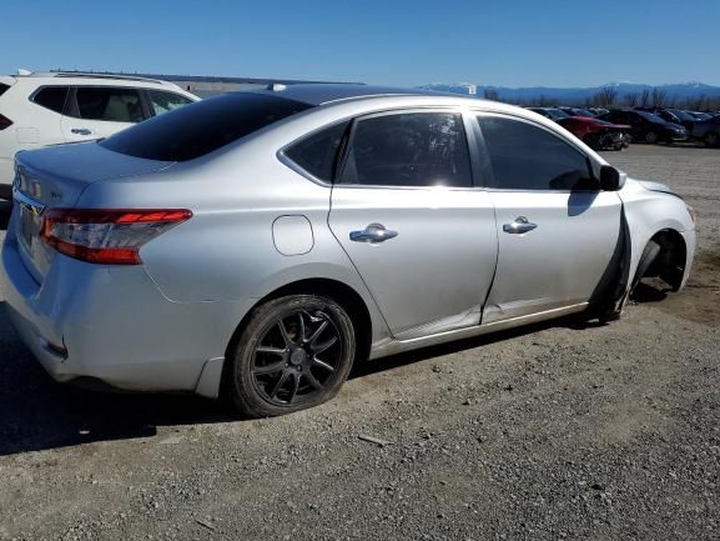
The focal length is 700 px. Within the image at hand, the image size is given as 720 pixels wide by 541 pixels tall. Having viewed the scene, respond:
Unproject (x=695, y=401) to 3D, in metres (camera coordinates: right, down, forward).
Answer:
(1.90, 0.74, 3.95)

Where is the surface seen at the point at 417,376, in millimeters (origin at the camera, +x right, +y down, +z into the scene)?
(343, 633, 4159)

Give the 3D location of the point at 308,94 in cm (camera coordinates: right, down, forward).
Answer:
(-29, -101, 398)

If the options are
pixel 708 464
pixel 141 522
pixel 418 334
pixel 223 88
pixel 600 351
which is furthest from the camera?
pixel 223 88

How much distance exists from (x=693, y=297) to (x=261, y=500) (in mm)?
4519

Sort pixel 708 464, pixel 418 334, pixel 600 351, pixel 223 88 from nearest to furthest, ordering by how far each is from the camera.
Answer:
1. pixel 708 464
2. pixel 418 334
3. pixel 600 351
4. pixel 223 88

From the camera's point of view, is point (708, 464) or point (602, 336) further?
point (602, 336)

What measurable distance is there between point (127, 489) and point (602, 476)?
2071 millimetres

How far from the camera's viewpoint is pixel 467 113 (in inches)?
163

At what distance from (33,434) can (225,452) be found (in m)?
0.93

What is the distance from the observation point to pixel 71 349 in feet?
9.72

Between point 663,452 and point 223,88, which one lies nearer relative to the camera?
point 663,452

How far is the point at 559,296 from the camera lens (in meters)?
4.59

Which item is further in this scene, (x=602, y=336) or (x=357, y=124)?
(x=602, y=336)

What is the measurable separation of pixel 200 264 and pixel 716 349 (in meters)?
3.64

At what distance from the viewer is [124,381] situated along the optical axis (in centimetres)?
309

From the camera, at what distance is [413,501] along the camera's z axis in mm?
2900

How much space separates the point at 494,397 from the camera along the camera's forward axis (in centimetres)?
390

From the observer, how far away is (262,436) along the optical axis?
3361 millimetres

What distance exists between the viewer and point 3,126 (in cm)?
765

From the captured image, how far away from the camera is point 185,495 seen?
9.47 feet

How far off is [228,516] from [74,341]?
981 mm

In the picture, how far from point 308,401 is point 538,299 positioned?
1713 mm
